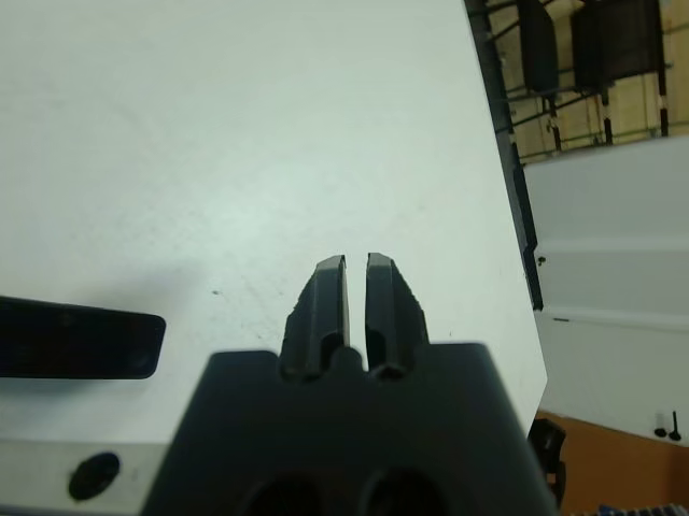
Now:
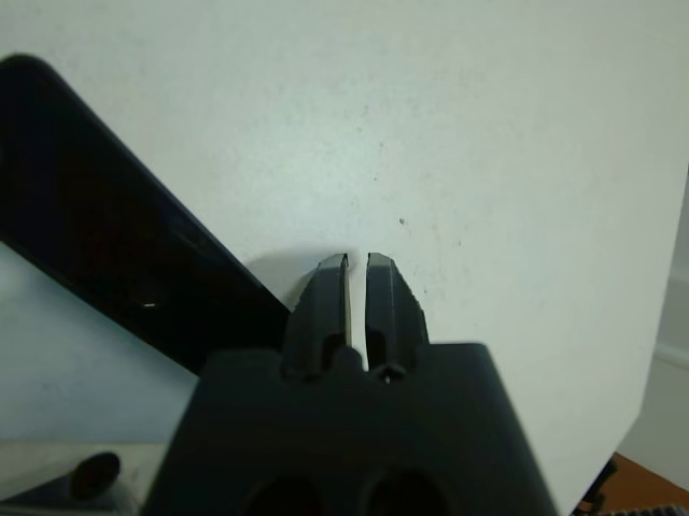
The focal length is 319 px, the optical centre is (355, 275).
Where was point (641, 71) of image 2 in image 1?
[411, 130]
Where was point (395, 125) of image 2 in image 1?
[186, 232]
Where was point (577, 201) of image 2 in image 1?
[385, 235]
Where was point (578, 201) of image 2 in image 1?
[387, 235]
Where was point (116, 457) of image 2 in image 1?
on the gripper
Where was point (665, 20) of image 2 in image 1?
[426, 84]
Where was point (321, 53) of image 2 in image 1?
[105, 207]
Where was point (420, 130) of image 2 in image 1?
[210, 229]
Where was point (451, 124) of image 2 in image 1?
[238, 218]
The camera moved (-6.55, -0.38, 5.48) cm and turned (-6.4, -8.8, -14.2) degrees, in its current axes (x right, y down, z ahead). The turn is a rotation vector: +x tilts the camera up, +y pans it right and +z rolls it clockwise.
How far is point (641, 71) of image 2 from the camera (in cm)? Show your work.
Same point in image 1: (411, 130)
Lens distortion: too large to triangulate
Depth: about 21.0 cm
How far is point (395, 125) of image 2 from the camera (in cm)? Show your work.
Same point in image 1: (186, 232)
Lens distortion: small
With the camera's turn undone = (186, 232) rotated by (6.4, 8.8, 14.2) degrees = (259, 166)
Disparity in x = 259 - 395 = -136 px
Pixels from centre = 259 - 355 = -96 px
Depth = (focal length * move right - pixels from centre * move ahead) / disparity = (319 * (-6.55) - (-96) * 5.48) / (-136) = (-2089.45 - (-526.08)) / (-136) = -1563.37 / (-136) = 11.5 cm
